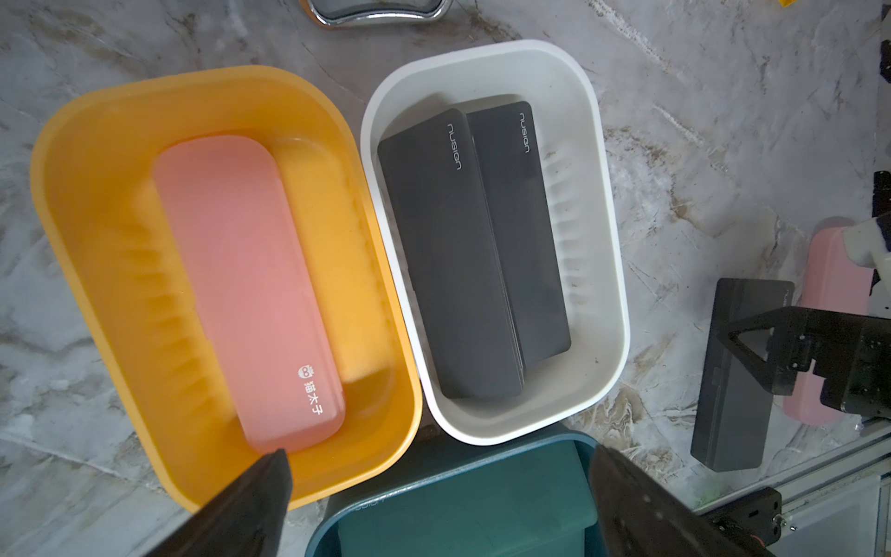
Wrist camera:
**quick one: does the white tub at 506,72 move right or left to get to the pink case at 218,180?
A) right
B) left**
B

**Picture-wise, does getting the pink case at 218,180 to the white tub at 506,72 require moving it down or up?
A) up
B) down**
A

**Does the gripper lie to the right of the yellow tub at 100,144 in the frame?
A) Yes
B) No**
A

